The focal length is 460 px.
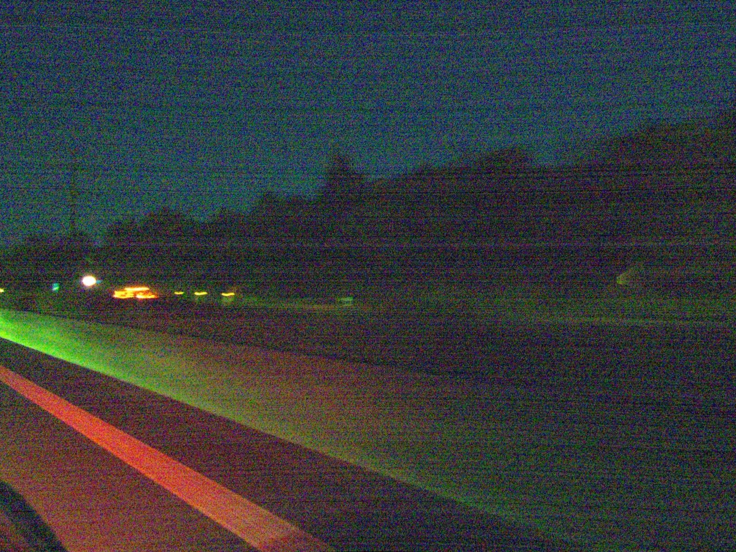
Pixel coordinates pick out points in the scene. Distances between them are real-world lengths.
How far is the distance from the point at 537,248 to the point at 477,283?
14.7 feet

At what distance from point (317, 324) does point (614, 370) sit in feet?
12.5

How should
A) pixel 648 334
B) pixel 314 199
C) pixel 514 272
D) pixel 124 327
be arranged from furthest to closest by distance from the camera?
pixel 314 199 → pixel 514 272 → pixel 124 327 → pixel 648 334

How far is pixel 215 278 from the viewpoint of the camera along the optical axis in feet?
166

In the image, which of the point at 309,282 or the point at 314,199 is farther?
the point at 314,199

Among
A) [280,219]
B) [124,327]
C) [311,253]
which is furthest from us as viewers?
[280,219]

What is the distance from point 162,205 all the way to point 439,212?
174ft

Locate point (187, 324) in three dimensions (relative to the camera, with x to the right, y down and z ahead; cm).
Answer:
(-284, 74, 732)

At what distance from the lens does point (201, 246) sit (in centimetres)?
6579

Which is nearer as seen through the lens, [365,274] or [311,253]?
[365,274]

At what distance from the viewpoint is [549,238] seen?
2890 centimetres

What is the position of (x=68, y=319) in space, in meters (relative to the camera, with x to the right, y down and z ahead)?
(-6.26, 0.89, 9.76)

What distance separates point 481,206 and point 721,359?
110 feet

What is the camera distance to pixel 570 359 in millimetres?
3485

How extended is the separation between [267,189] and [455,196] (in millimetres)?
27911

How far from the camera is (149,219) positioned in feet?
236

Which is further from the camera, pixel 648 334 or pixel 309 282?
pixel 309 282

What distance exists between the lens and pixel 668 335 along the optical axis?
10.7 ft

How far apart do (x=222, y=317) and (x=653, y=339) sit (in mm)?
5588

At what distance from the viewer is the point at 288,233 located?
2011 inches

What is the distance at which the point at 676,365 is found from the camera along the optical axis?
2.81 m

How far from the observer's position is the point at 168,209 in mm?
72671

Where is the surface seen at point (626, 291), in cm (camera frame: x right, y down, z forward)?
(1304, 77, 2283)
